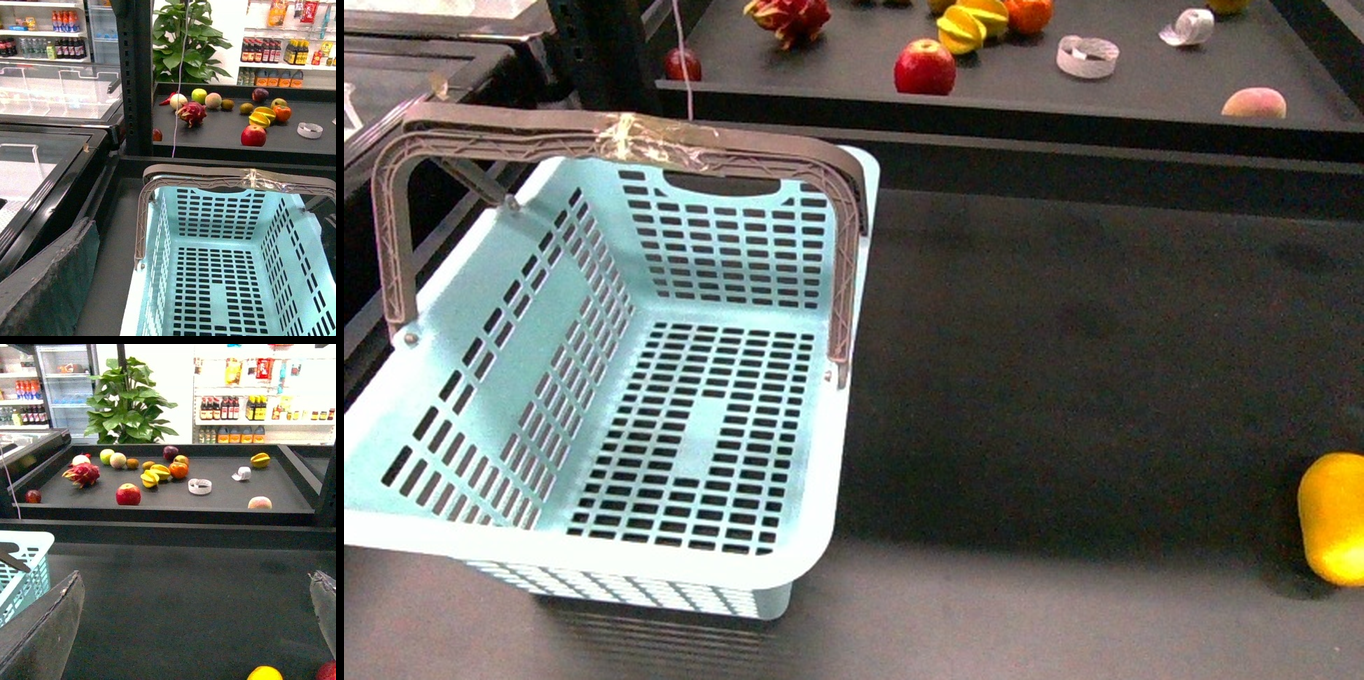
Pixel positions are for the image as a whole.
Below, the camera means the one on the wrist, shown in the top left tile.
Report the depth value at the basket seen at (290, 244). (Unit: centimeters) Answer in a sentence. From the lens, the basket seen at (290, 244) is about 50.3 cm away.
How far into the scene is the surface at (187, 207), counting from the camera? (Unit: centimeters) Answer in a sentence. From the viewpoint of this photo, the surface at (187, 207) is 64.5 cm away.
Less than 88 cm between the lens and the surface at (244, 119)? no
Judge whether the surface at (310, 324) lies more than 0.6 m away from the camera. no
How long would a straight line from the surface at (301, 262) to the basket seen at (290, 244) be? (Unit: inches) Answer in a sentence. The distance of the surface at (301, 262) from the basket seen at (290, 244) is about 1.9 in.
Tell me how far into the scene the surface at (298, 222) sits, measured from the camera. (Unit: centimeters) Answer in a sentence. In this image, the depth of the surface at (298, 222) is roughly 49.0 cm.
